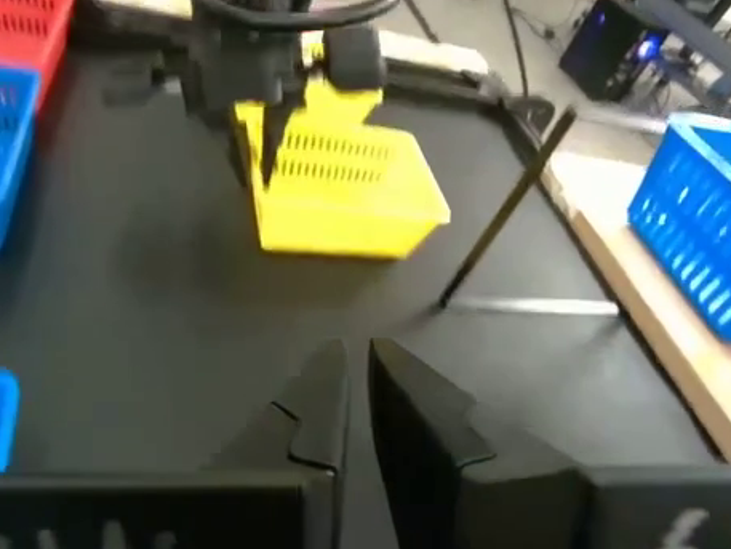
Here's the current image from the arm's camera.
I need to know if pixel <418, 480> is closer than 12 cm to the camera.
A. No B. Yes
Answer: B
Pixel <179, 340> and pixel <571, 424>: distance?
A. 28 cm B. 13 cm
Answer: A
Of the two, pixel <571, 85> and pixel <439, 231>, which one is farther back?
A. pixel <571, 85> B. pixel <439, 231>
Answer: A
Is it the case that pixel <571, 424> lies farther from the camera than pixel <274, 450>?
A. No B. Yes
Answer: B
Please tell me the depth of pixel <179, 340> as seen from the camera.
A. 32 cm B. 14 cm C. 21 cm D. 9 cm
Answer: A
